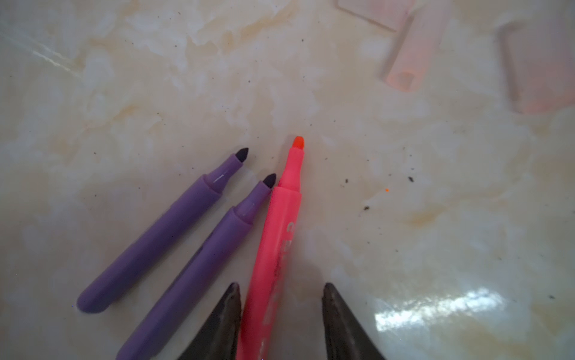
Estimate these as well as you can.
Q1. From the camera's viewpoint, should the slim purple felt-tip pen at (138, 258) be moved left or right to close the sideways gap to the orange pen at (264, 291)?
A1. right

Q2. If you kept only the pixel columns with index below width / 2, would the slim purple felt-tip pen at (138, 258) still be visible?
A2. yes

